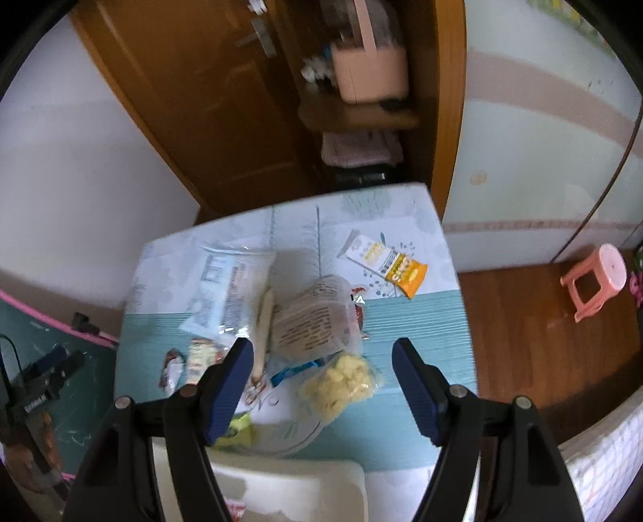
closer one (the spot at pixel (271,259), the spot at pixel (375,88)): The spot at pixel (271,259)
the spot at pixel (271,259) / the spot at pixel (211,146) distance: 110.5 centimetres
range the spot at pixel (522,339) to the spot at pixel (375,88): 107.9 centimetres
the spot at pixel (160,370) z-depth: 34.5 centimetres
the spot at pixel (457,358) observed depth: 26.0 centimetres
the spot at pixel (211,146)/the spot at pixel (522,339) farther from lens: The spot at pixel (211,146)
